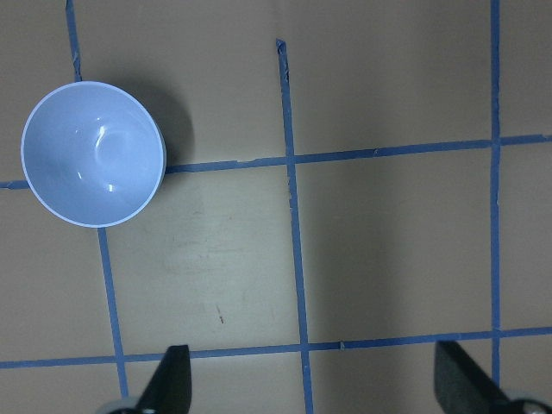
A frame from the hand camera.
[INFO] the point at <509, 389> range from camera: 500 millimetres.
[INFO] the point at <26, 37> range from camera: 459 millimetres.
[INFO] the point at <425, 301> range from camera: 489 millimetres.
[INFO] the point at <471, 134> range from camera: 459 millimetres.
